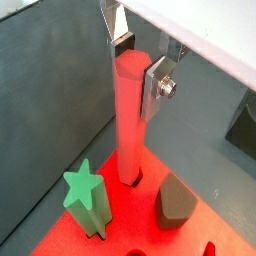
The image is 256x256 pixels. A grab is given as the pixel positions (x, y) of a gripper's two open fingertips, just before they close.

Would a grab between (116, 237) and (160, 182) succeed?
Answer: No

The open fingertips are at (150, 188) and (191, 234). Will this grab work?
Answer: Yes

